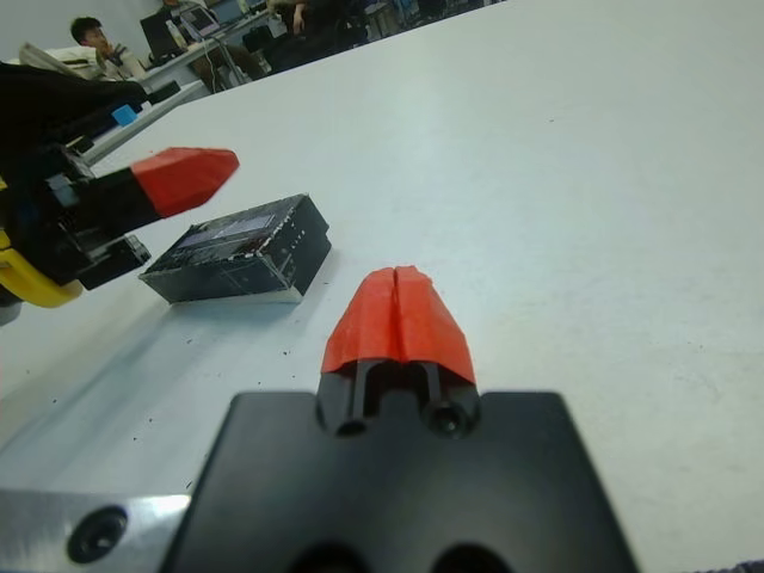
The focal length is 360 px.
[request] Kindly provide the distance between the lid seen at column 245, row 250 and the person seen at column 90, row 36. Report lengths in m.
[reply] 2.537 meters
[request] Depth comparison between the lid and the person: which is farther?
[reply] The person
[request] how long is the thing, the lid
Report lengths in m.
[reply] 0.120 meters
